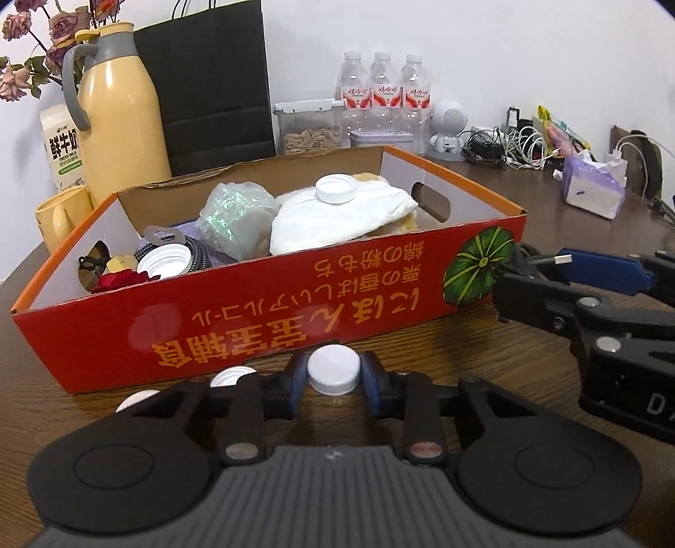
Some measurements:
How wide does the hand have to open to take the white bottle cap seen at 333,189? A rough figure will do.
1in

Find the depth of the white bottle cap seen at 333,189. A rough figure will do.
9in

